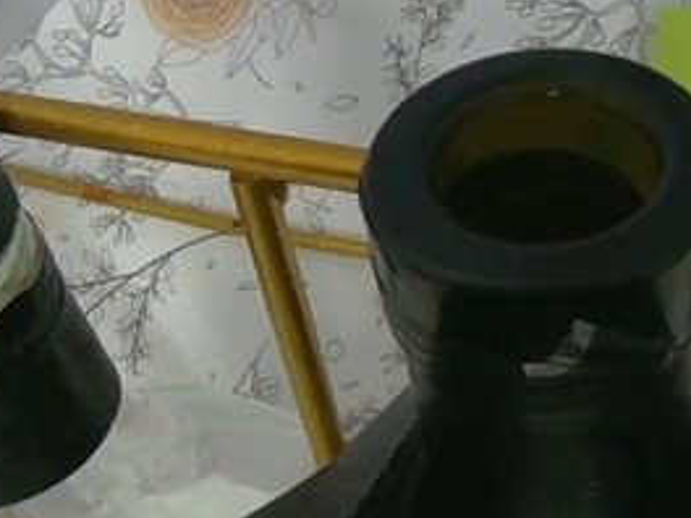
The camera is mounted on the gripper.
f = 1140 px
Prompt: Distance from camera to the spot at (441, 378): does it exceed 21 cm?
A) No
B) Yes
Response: A

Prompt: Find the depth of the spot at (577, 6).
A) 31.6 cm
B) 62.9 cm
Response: A

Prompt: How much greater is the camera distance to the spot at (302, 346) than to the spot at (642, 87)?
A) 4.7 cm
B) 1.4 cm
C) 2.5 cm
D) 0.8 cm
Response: A

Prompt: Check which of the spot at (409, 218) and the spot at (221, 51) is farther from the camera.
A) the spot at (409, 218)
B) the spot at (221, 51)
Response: B

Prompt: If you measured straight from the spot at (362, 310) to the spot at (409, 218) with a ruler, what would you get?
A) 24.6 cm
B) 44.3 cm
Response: A

